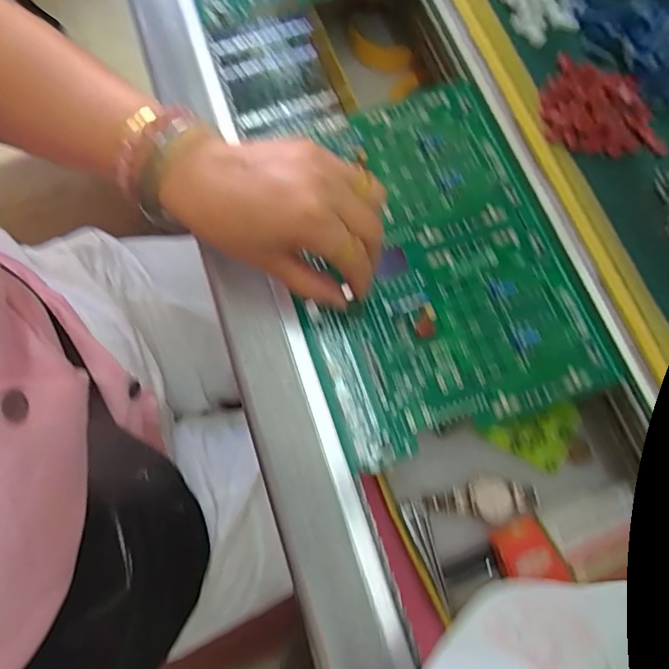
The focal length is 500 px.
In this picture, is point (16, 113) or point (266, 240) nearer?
point (266, 240)

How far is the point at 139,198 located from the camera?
0.28 m

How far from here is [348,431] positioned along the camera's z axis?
294mm

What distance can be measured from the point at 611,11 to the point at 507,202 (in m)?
0.16

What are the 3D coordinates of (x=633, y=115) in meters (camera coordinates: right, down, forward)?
(0.202, -0.148, 0.335)

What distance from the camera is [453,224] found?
334 mm

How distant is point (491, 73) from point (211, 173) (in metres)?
0.24

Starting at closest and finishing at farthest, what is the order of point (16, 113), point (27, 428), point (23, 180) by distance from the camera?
point (27, 428) → point (16, 113) → point (23, 180)

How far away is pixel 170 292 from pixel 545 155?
1.095ft

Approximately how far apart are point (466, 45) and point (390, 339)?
0.771 feet

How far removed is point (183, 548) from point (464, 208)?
0.31 metres

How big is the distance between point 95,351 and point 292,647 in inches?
15.75

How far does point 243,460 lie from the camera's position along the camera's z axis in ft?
1.48

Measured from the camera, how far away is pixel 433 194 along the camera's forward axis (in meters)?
0.34

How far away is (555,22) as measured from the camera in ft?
1.20

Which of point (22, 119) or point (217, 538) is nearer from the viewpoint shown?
point (22, 119)

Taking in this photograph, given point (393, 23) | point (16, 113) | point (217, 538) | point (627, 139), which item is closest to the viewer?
point (16, 113)

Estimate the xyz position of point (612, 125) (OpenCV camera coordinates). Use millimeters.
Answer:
(186, -139, 331)

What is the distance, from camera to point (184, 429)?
1.545 ft

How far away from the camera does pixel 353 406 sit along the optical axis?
30.0 cm

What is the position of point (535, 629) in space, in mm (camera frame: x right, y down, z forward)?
(82, 121, 203)

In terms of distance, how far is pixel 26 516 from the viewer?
0.24 m

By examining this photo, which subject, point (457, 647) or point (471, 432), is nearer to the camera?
point (457, 647)
